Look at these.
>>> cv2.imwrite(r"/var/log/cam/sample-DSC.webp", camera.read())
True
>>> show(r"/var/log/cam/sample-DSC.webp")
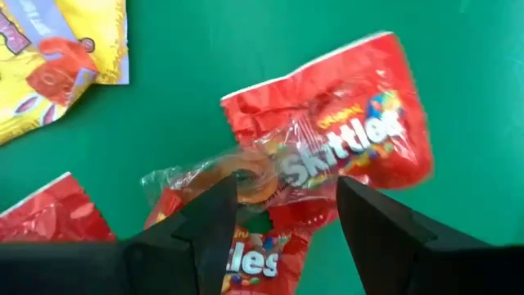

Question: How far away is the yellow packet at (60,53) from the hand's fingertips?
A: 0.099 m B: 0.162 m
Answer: A

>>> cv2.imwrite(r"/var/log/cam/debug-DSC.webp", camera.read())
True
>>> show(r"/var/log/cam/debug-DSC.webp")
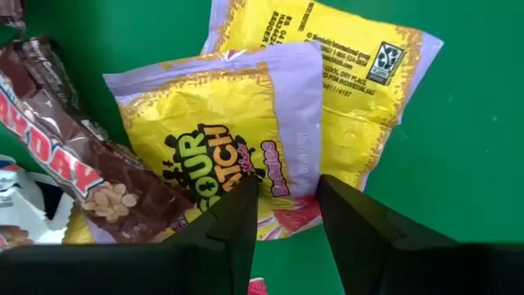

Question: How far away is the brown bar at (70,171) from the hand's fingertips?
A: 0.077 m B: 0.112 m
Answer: A

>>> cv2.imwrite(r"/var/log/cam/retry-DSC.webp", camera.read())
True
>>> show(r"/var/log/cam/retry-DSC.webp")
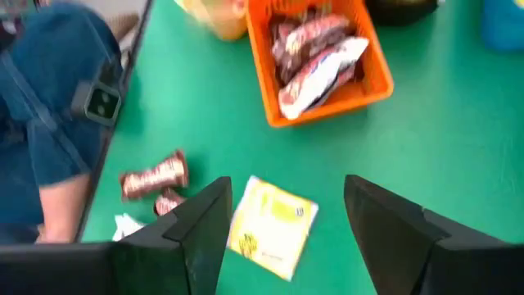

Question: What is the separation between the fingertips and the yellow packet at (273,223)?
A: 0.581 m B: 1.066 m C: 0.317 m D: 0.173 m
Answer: D

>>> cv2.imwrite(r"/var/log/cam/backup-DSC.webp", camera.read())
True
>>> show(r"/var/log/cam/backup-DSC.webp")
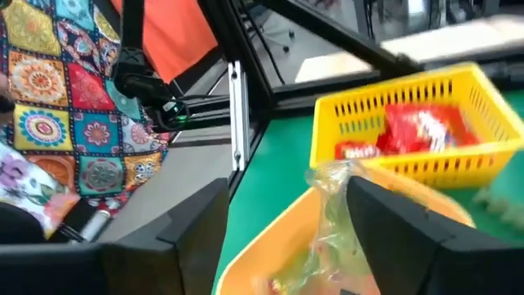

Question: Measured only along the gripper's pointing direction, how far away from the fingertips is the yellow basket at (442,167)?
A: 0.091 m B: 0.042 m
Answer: A

